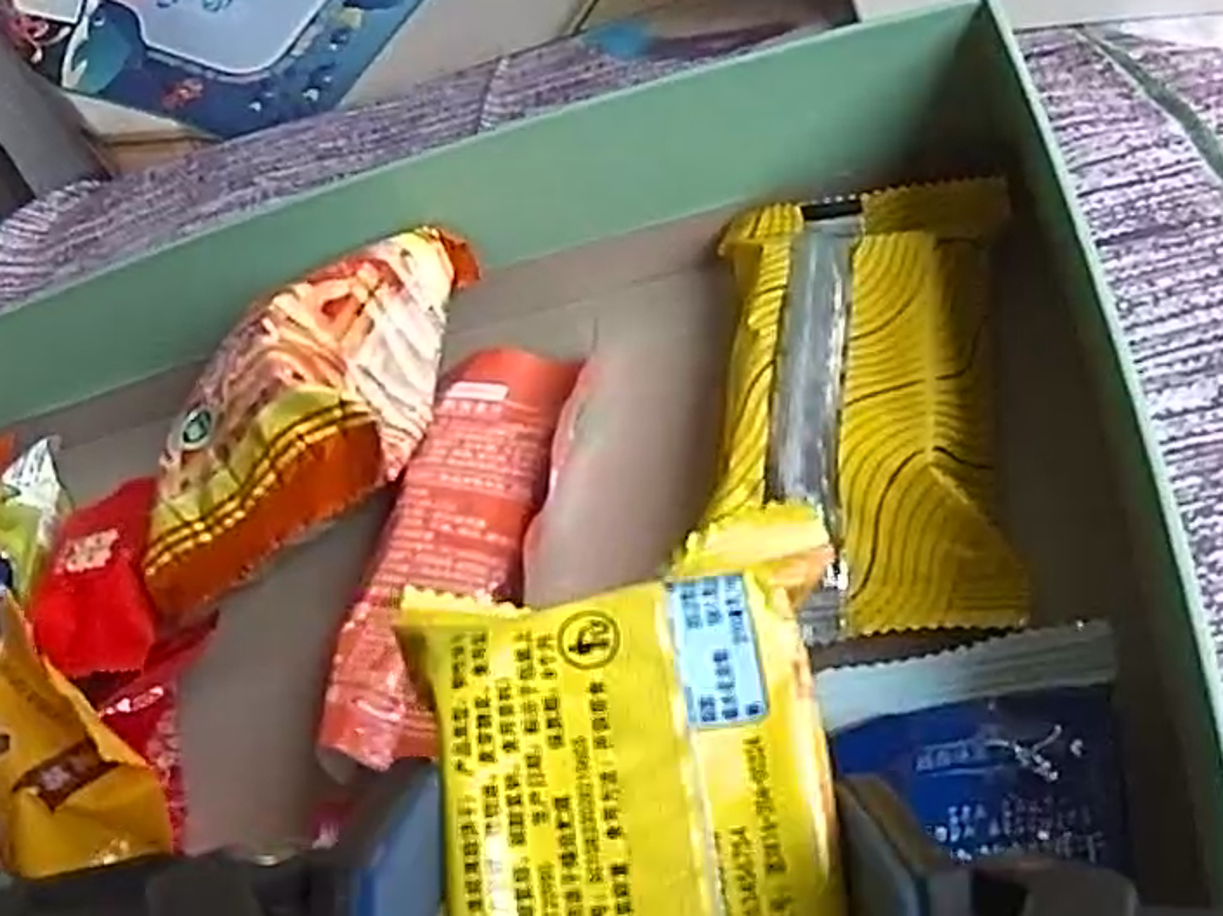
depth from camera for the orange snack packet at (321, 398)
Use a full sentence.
The orange snack packet at (321, 398) appears at a camera distance of 0.260 m.

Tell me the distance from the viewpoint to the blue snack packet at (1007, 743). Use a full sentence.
The camera is separated from the blue snack packet at (1007, 743) by 0.205 m.

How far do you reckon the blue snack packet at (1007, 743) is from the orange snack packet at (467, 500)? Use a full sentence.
Measured in 3D, the distance from the blue snack packet at (1007, 743) to the orange snack packet at (467, 500) is 0.133 m.

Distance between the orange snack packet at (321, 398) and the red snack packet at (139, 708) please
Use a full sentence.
The direct distance between the orange snack packet at (321, 398) and the red snack packet at (139, 708) works out to 0.081 m.

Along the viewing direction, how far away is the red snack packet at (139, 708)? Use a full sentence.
The depth at the red snack packet at (139, 708) is 0.267 m.

